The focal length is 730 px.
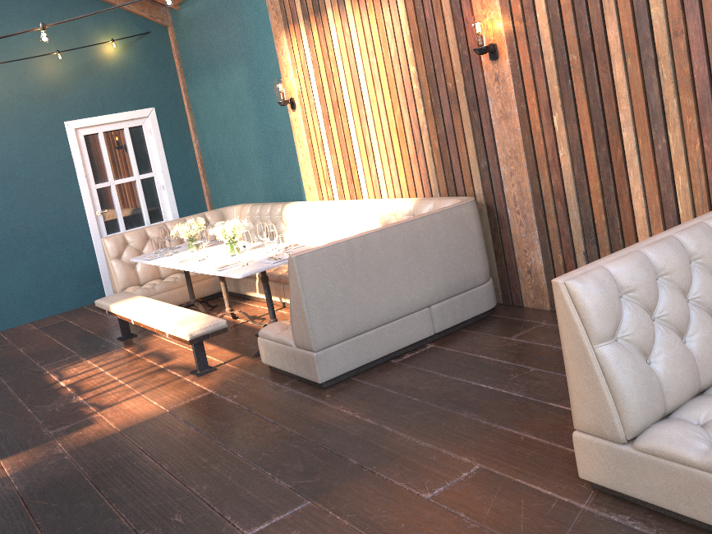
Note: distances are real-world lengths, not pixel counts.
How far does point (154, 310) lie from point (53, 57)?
426cm

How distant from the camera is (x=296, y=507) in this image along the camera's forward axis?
3237 mm

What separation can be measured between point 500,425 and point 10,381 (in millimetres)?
4363

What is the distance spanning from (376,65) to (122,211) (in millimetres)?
4460

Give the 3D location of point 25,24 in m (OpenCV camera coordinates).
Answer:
(-3.84, -2.81, 8.14)

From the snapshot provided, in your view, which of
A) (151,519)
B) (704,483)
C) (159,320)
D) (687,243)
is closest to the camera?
(704,483)

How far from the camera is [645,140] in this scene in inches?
166

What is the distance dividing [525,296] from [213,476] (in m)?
2.70

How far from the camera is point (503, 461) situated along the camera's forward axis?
3287 millimetres

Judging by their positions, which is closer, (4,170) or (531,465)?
(531,465)

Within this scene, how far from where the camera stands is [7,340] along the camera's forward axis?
7723 mm

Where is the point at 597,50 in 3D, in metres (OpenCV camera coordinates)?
(1.44, -1.29, 4.28)

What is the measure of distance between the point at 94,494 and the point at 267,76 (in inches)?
195

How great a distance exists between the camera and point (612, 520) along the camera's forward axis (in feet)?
8.96

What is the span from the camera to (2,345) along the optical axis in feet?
24.6

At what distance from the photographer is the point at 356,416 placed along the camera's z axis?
4.07m

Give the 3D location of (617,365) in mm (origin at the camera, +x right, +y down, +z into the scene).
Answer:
(939, 350, 2682)

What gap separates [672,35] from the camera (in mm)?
3894

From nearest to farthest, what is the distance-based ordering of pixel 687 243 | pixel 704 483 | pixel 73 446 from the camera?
pixel 704 483 → pixel 687 243 → pixel 73 446

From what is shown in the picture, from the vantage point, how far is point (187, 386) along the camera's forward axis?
5096 mm

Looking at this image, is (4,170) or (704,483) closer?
(704,483)

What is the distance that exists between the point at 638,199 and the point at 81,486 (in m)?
3.51

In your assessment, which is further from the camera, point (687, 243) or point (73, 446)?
point (73, 446)
